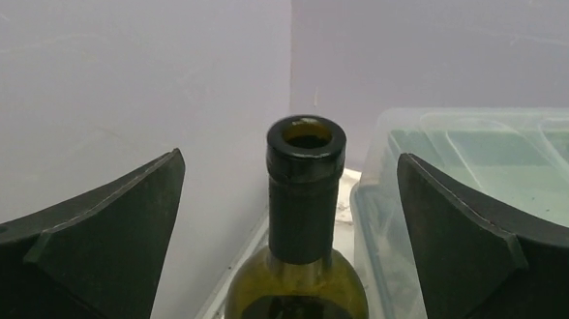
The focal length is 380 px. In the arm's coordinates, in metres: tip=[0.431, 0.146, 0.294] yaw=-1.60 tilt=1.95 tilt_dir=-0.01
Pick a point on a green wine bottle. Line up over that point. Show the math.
Green wine bottle: pixel (296, 291)
Where the gripper would land: (289, 162)
Error right in the picture: about 0.006 m
Error up in the picture: about -0.012 m
Picture right, in the arm's axes = (cos(yaw), sin(yaw)) = (cos(-1.60), sin(-1.60)) = (-0.029, -1.000)
Picture up, in the arm's axes = (-sin(yaw), cos(yaw)) = (1.000, -0.029)
Move = error right * picture right + error up * picture up = 0.006 * (-0.029, -1.000) + (-0.012) * (1.000, -0.029) = (-0.012, -0.006) m
Target = tip + move = (0.431, 0.146) + (-0.012, -0.006) = (0.419, 0.140) m
Length of the move = sqrt((-0.012)^2 + (-0.006)^2) = 0.013 m
Lined up to begin with (within 0.02 m)? 0.013 < 0.02, so yes
